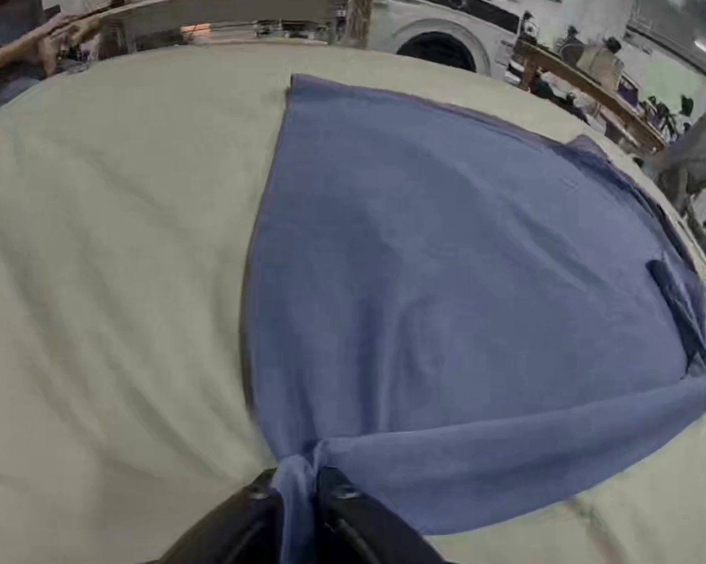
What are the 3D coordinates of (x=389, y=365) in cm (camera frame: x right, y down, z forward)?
(2.1, 4.4, 16.5)

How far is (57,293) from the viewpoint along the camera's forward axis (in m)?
0.12

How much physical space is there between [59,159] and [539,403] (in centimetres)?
45.0

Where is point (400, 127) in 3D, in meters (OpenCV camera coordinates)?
(0.052, -0.158, 0.300)

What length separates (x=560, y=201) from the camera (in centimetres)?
29.6

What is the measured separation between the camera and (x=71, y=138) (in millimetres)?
223

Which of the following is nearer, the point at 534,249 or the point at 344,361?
the point at 344,361

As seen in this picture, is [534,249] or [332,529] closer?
[332,529]

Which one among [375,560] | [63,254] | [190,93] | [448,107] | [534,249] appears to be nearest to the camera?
[375,560]

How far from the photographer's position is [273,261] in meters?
0.17

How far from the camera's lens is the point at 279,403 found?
0.14 meters

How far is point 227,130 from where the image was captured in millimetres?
244

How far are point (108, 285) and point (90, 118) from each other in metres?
0.30

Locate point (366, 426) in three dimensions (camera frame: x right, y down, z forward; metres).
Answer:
(0.009, 0.072, 0.147)

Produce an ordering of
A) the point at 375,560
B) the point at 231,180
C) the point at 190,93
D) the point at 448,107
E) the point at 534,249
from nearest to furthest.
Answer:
the point at 375,560, the point at 231,180, the point at 534,249, the point at 190,93, the point at 448,107

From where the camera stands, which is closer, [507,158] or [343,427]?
[343,427]

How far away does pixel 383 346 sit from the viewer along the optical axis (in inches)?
6.66

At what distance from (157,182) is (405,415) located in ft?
0.72

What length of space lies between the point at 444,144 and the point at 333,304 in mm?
217

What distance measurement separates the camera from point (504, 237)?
0.806 ft

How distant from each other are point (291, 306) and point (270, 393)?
1.93 inches

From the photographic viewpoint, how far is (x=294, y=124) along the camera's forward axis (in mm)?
263

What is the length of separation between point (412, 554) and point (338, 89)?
0.40m
